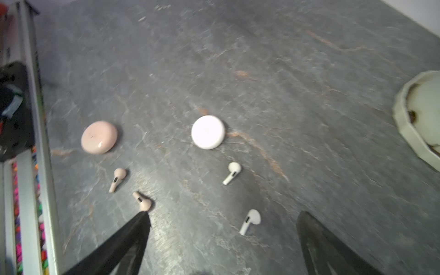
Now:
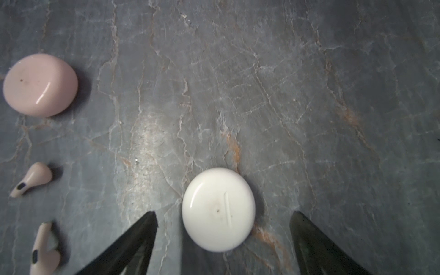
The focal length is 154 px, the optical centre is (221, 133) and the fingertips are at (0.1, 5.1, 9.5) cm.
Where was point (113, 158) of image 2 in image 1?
[151, 148]
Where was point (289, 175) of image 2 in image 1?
[231, 107]
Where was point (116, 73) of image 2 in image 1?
[131, 115]
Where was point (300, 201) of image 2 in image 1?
[240, 113]
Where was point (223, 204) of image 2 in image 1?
[207, 128]
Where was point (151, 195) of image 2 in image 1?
[178, 150]
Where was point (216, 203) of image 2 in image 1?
[204, 127]
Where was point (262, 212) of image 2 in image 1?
[227, 127]
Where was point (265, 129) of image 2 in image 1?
[212, 97]
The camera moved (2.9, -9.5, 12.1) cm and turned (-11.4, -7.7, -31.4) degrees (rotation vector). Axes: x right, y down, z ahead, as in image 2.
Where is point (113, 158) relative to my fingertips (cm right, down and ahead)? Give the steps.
In image 1: (151, 148)
Lens distortion: small
Corrected for the turn = (151, 148) rotated by (11.4, 7.7, 31.4) degrees = (183, 86)
Shift in y = 86 - 158 = -72 px
Pixels from centre = 86 - 133 = -47 px
Depth = (focal length × move down - pixels from centre × move ahead) / shift = (154 × (-9.5) - (-47) × 12.1) / (-72) = (-1463 - (-568.7)) / (-72) = -894.3 / (-72) = 12.4 cm
Right of the camera = (x - centre x) × depth / focal length = (113 - 221) × 12.4 / 154 = -8.7 cm
Down from the camera = (y - centre y) × depth / focal length = (158 - 133) × 12.4 / 154 = 2.0 cm
From the fingertips = (right, down, depth) - fingertips = (-8.7, 2.0, 12.4) - (0.1, 5.1, 9.5) = (-8.8, -3.1, 2.9) cm
Between the fingers? no
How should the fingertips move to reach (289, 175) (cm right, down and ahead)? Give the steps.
In image 1: (231, 107)
Lens distortion: small
Corrected for the turn = (231, 107) rotated by (11.4, 7.7, 31.4) degrees = (274, 90)
Shift in y = 90 - 175 = -85 px
Pixels from centre = 90 - 133 = -43 px
Depth = (focal length × move down - pixels from centre × move ahead) / shift = (154 × (-9.5) - (-43) × 12.1) / (-85) = (-1463 - (-520.3)) / (-85) = -942.7 / (-85) = 11.1 cm
Right of the camera ≈ 4.9 cm
Down from the camera ≈ 2.8 cm
From the fingertips = (right, down, depth) - fingertips = (4.9, 2.8, 11.1) - (0.1, 5.1, 9.5) = (4.8, -2.3, 1.6) cm
Between the fingers? no
